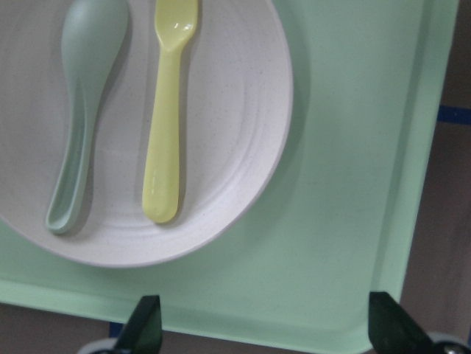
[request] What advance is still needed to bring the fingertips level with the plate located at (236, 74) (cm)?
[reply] 6.3cm ahead.
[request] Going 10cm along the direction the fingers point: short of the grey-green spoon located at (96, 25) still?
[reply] no
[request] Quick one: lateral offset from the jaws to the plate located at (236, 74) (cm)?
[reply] 1.3cm to the left, more or less.
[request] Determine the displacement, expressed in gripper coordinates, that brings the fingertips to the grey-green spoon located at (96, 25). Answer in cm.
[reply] In the end effector's own frame, reaching the grey-green spoon located at (96, 25) takes a move of 9.4cm to the left, 14.2cm up and 5.2cm forward.
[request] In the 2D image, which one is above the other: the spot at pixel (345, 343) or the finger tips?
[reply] The finger tips appear above the spot at pixel (345, 343) in the 2D image.
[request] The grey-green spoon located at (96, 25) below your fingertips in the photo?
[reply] No.
